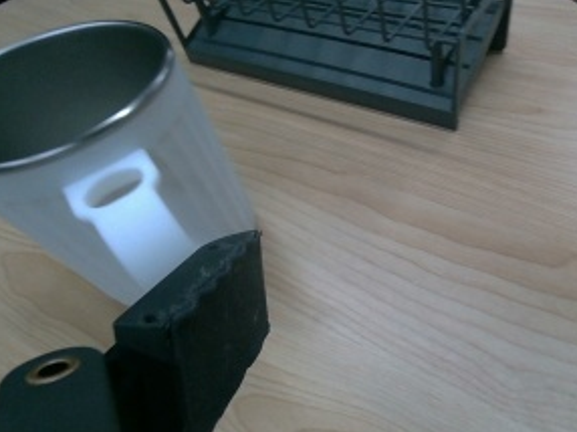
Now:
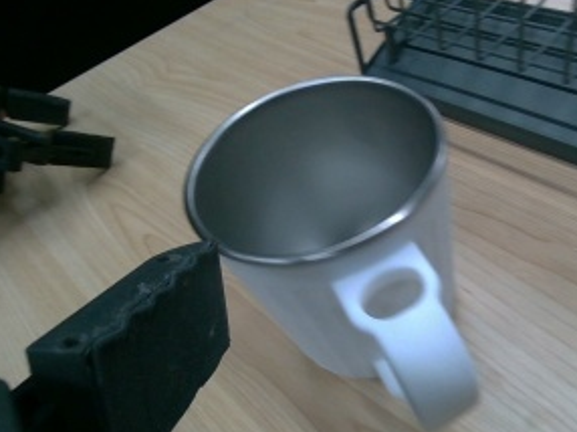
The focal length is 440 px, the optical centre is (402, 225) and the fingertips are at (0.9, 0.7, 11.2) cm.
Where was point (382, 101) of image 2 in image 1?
[126, 42]
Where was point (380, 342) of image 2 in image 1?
[97, 227]
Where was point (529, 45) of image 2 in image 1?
[324, 6]
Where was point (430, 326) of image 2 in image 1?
[139, 206]
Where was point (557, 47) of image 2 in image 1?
[350, 7]
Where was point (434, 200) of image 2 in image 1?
[160, 110]
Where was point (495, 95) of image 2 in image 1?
[304, 55]
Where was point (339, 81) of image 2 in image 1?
[88, 27]
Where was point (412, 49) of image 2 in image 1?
[229, 20]
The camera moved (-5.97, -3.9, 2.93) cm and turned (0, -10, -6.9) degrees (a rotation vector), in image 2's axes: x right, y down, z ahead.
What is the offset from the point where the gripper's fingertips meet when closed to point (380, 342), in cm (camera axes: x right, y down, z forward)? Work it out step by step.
In image 1: (97, 227)
Lens distortion: small
Without the rotation = (97, 227) rotated by (0, 10, 6.9) degrees = (201, 198)
Disparity in x = 201 - 380 = -179 px
Pixels from centre = 201 - 402 = -201 px
Depth = (focal length × move right - pixels from centre × move ahead) / disparity = (440 × (-5.97) - (-201) × 2.93) / (-179) = (-2626.8 - (-588.93)) / (-179) = -2037.87 / (-179) = 11.4 cm
Right of the camera = (x - centre x) × depth / focal length = (380 - 402) × 11.4 / 440 = -0.6 cm
Down from the camera = (y - centre y) × depth / focal length = (342 - 225) × 11.4 / 440 = 3.0 cm
From the fingertips = (right, down, depth) - fingertips = (-0.6, 3.0, 11.4) - (0.9, 0.7, 11.2) = (-1.5, 2.3, 0.2) cm
If I closed now, would that point be between the fingertips? no
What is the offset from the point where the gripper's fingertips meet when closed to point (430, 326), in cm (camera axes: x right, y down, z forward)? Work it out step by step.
In image 1: (139, 206)
Lens distortion: small
Without the rotation = (139, 206) rotated by (0, 10, 6.9) degrees = (238, 183)
Disparity in x = 238 - 430 = -192 px
Pixels from centre = 238 - 402 = -164 px
Depth = (focal length × move right - pixels from centre × move ahead) / disparity = (440 × (-5.97) - (-164) × 2.93) / (-192) = (-2626.8 - (-480.52)) / (-192) = -2146.28 / (-192) = 11.2 cm
Right of the camera = (x - centre x) × depth / focal length = (430 - 402) × 11.2 / 440 = 0.7 cm
Down from the camera = (y - centre y) × depth / focal length = (326 - 225) × 11.2 / 440 = 2.6 cm
From the fingertips = (right, down, depth) - fingertips = (0.7, 2.6, 11.2) - (0.9, 0.7, 11.2) = (-0.2, 1.9, 0.0) cm
If I closed now, would that point be between the fingertips? no
